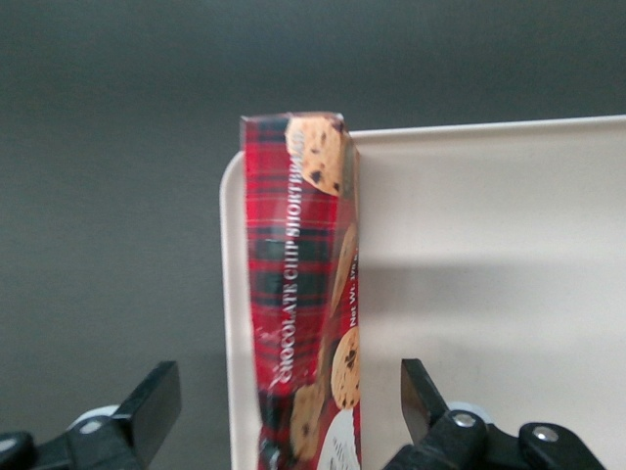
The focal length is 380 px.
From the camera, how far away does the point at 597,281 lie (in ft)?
0.691

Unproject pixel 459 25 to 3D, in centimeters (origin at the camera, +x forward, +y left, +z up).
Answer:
(21.7, -8.2, 12.3)

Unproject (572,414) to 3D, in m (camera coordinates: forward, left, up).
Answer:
(0.213, -0.145, -0.099)

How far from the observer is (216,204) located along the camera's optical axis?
233 mm

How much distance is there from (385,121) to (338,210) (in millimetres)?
104

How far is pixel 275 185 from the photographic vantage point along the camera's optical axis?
131mm

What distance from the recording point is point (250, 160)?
134mm

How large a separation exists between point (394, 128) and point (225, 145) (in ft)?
0.335

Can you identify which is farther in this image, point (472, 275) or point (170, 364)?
point (472, 275)

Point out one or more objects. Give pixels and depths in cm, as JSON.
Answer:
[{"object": "box", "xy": [302, 312], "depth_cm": 13.5}]

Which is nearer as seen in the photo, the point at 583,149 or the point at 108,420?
the point at 108,420

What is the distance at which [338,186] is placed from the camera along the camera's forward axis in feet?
0.451

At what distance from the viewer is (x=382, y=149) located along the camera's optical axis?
22.1cm

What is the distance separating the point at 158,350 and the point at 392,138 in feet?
0.633

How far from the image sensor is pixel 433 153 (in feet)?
0.717

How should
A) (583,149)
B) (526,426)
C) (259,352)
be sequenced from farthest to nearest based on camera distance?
(583,149) > (259,352) > (526,426)

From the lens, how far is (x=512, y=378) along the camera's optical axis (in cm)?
21.6

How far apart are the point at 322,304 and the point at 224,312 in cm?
11.3
